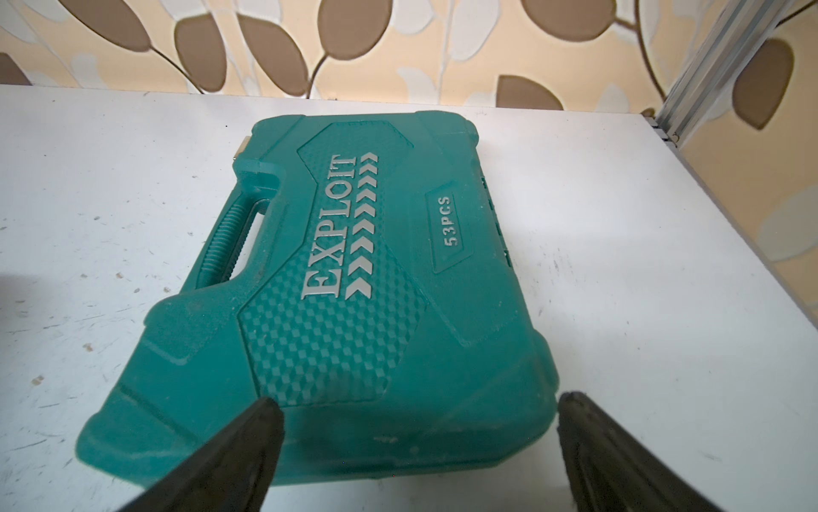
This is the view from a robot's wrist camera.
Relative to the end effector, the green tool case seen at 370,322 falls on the left.
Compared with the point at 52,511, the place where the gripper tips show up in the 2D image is higher.
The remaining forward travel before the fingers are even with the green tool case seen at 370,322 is 4.4 centimetres.
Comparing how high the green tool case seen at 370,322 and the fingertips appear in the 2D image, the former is higher.
